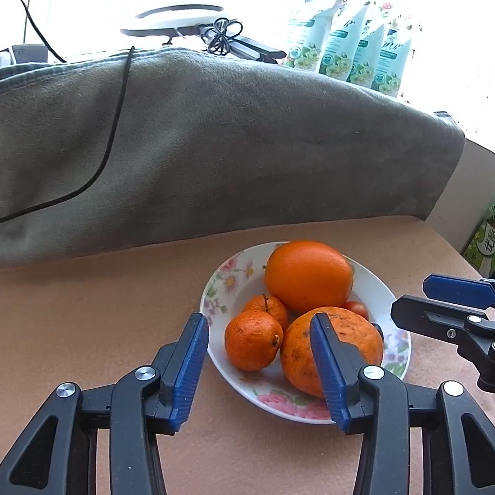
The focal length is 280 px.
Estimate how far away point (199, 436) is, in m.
0.15
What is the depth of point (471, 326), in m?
0.10
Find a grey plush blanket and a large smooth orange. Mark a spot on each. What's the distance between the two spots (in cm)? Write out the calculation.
Grey plush blanket: at (175, 139), depth ≈ 20.1 cm
Large smooth orange: at (308, 276), depth ≈ 21.3 cm
Gap in the image plane ≈ 15.1 cm
Depth gap = 21.3 - 20.1 = 1.2 cm
Distance = √(gap in the image plane² + depth gap²) = √(15.1² + 1.2²) = 15.1 cm
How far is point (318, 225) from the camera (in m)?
0.35
